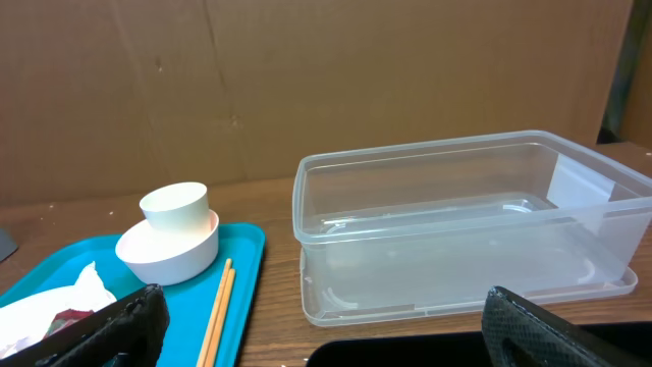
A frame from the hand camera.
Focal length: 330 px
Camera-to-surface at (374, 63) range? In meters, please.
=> 0.556
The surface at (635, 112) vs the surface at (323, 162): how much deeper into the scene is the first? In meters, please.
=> 0.157
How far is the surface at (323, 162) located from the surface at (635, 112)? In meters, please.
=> 0.583
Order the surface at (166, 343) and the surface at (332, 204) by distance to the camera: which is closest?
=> surface at (166, 343)
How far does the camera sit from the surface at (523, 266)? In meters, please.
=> 0.297
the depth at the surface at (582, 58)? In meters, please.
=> 0.552
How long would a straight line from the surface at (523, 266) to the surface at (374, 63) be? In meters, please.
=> 0.390
